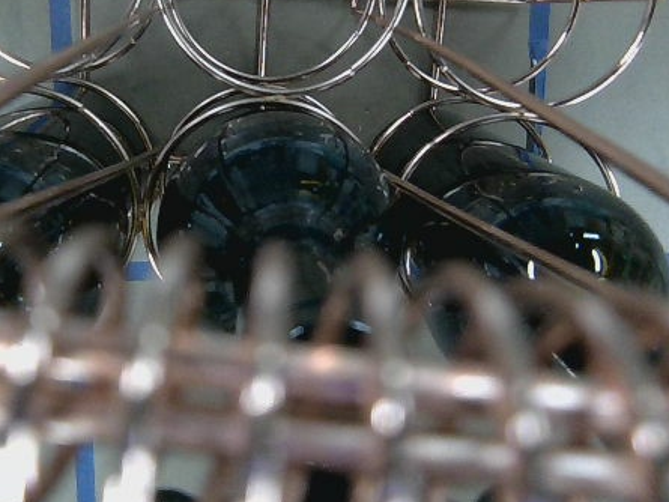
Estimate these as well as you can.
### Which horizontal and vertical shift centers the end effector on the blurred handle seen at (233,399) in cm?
1.5 left, then 4.2 up

